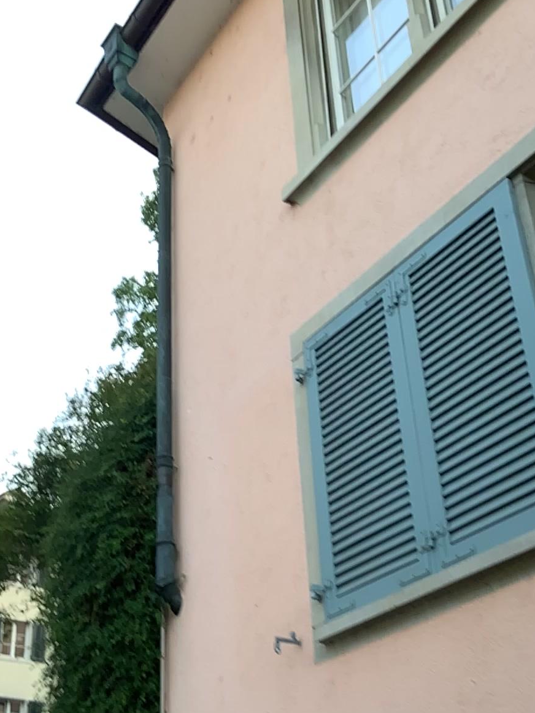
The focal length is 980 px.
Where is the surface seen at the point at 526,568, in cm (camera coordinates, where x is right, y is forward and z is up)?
(89, 336, -73)

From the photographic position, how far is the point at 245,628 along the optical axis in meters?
4.70

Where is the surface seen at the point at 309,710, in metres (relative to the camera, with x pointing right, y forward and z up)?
(0.18, 4.09, -1.50)

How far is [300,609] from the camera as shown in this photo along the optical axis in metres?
4.34

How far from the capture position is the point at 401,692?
3667mm

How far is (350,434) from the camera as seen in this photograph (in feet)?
14.4

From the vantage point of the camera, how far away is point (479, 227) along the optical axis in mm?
4019

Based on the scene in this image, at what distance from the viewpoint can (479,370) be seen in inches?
150

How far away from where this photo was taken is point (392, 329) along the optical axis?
4.33m

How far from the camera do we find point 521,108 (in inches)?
158

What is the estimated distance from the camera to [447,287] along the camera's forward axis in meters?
4.11

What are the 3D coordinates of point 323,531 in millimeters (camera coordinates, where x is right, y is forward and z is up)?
(250, 4353, -782)
